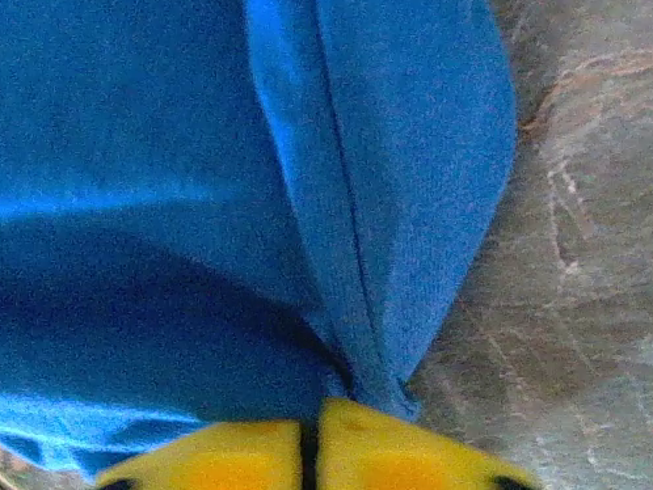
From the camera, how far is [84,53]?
0.11m

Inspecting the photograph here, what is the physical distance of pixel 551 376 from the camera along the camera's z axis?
9.0cm

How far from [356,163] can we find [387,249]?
0.01 metres

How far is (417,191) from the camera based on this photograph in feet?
0.27

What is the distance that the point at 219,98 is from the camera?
97 millimetres

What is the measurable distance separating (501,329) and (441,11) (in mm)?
54

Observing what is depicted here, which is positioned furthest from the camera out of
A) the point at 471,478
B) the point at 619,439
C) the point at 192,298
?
the point at 192,298

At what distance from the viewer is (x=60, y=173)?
0.11m

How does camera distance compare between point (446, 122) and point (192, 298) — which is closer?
point (446, 122)

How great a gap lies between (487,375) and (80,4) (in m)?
0.11

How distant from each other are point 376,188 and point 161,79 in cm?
5.2

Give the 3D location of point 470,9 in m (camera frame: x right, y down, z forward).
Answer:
(0.020, -0.034, 0.072)

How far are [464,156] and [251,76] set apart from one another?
0.136 ft

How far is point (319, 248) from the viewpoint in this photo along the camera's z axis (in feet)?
0.28

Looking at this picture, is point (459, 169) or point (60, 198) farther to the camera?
point (60, 198)

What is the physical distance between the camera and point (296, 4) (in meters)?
0.08

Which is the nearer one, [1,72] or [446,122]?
[446,122]

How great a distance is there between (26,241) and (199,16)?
70 mm

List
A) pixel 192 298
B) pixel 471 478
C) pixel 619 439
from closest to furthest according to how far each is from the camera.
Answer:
pixel 471 478 < pixel 619 439 < pixel 192 298

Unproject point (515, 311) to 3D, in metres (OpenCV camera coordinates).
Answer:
(0.033, 0.011, 0.089)

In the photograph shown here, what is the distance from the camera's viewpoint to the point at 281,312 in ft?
0.33

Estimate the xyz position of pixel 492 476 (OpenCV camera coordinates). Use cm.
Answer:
(2.1, 2.9, 6.6)

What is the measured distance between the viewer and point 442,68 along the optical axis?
0.07 metres
